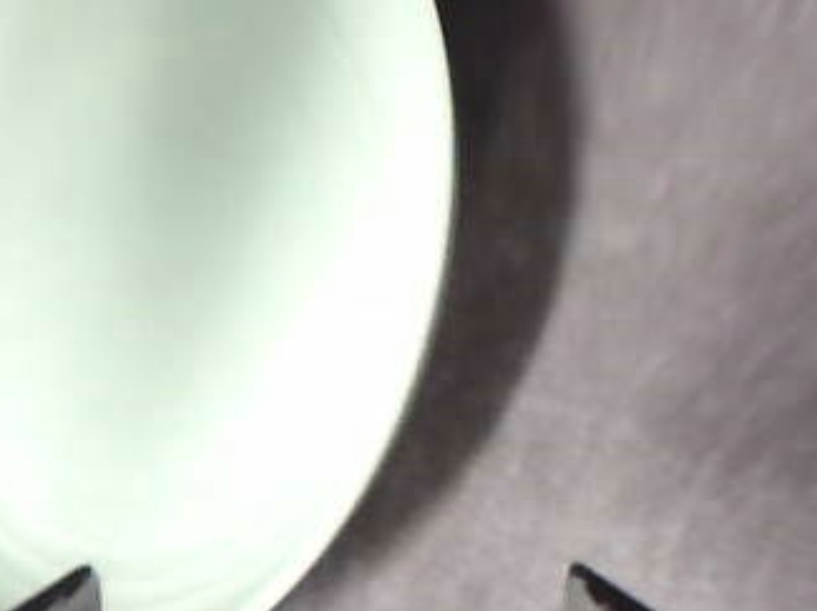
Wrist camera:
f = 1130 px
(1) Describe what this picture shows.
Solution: A pale green, rounded dish, partly out of frame on the left, casts a dark shadow on a greyish surface, with the tips of two gripper fingers at the bottom edge.
(2) Tell me how to nudge the arm so it's aiming right at the green plate at x=142, y=230. Answer in centimetres. Round it. Spell it out.
Solution: left: four centimetres and up: one centimetre
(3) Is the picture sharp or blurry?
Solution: It looks rather blurry, with soft detail across much of the picture.
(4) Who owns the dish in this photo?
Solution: The photo can't show who owns it.
